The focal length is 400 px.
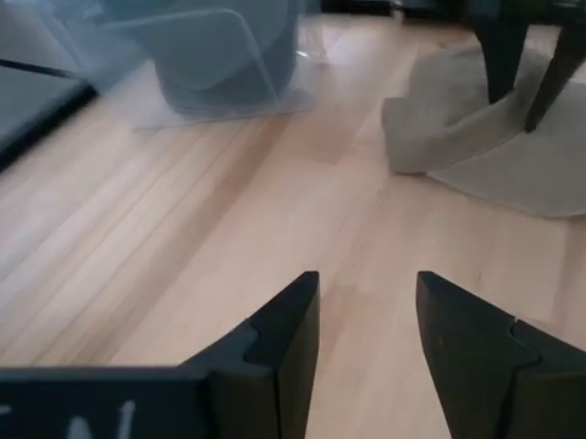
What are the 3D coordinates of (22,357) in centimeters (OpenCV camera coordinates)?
(-18.3, 9.4, 28.5)

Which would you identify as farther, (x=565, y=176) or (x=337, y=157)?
(x=337, y=157)

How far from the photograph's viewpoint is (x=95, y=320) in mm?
292

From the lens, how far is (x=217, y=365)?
6.1 centimetres

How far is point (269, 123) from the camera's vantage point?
1.316 ft

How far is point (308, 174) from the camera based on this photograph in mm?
341

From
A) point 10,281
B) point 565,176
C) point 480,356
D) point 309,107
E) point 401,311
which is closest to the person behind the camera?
point 480,356

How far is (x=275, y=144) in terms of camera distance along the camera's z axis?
1.237 ft

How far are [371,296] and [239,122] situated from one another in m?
0.24

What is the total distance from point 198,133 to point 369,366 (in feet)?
0.96

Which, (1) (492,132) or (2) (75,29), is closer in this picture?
(1) (492,132)

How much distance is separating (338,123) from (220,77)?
0.12 meters

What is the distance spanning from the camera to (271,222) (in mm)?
314

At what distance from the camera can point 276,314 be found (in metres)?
0.08

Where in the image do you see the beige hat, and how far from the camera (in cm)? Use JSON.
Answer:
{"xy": [537, 140], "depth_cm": 28.9}

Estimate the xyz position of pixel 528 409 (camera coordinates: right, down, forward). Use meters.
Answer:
(0.033, 0.027, 0.052)

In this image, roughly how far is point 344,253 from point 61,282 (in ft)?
0.73

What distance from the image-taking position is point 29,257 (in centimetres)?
35.0
